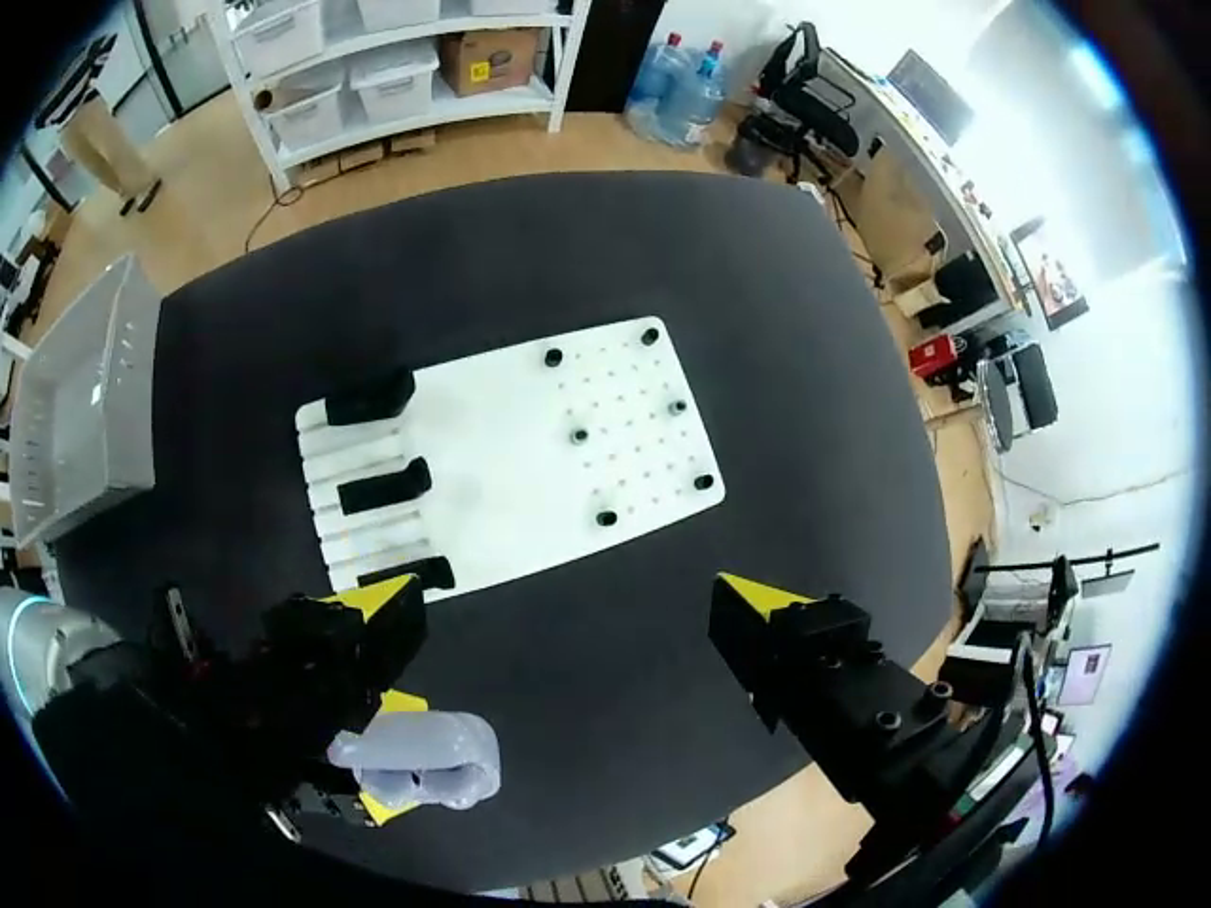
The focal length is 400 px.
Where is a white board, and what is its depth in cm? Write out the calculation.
Position in the image: (519, 492)
Edge pixels: (476, 356), (538, 570)
Apparent size = sqrt((538 - 476)**2 + (570 - 356)**2) = 223 px
True size ~ 15.6 cm
Distance = focal length * true size / apparent size = 400 * 15.6 / 223 = 28.0 cm
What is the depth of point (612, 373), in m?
0.296
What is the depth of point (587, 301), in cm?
31.1
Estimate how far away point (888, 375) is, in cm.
38.7
